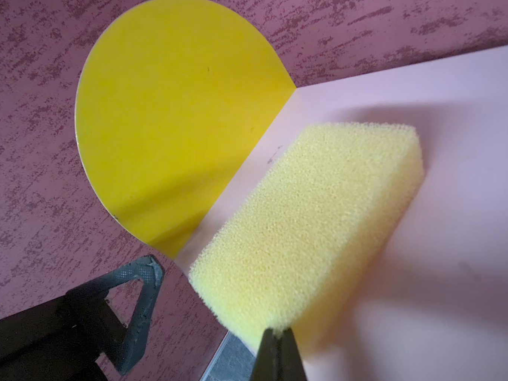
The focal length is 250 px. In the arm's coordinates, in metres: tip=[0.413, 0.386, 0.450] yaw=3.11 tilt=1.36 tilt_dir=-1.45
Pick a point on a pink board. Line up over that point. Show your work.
Pink board: at (486, 335)
Going straight down, the gripper lands at: (302, 363)
Offset right in the picture ≈ 0.066 m
Offset up in the picture ≈ -0.004 m
Picture right, in the arm's axes = (cos(yaw), sin(yaw)) = (cos(3.11), sin(3.11)) = (-1.000, 0.032)
Picture up, in the arm's axes = (-sin(yaw), cos(yaw)) = (-0.032, -1.000)
Move = offset right × picture right + offset up × picture up = 0.066 × (-1.000, 0.032) + (-0.004) × (-0.032, -1.000) = (-0.066, 0.006) m
Goal = tip + move = (0.413, 0.386) + (-0.066, 0.006) = (0.347, 0.392) m
Length of the move = √((-0.066)² + 0.006²) = 0.066 m
Already lined up (within 0.02 m)? 0.066 ≥ 0.02, so no
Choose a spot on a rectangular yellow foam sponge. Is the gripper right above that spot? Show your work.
Rectangular yellow foam sponge: at (276, 273)
Going straight down, the gripper lands at: (302, 363)
Offset right in the picture ≈ 0.006 m, ignoring height (the point only appears left of the landing spot because of the viewpoint)
Offset up in the picture ≈ 0.024 m
Picture right, in the arm's axes = (cos(yaw), sin(yaw)) = (cos(3.11), sin(3.11)) = (-1.000, 0.032)
Picture up, in the arm's axes = (-sin(yaw), cos(yaw)) = (-0.032, -1.000)
Move = offset right × picture right + offset up × picture up = 0.006 × (-1.000, 0.032) + 0.024 × (-0.032, -1.000) = (-0.007, -0.024) m
Goal = tip + move = (0.413, 0.386) + (-0.007, -0.024) = (0.406, 0.362) m
Length of the move = √((-0.007)² + (-0.024)²) = 0.025 m
Lined up (within 0.02 m)? 0.025 ≥ 0.02, so no
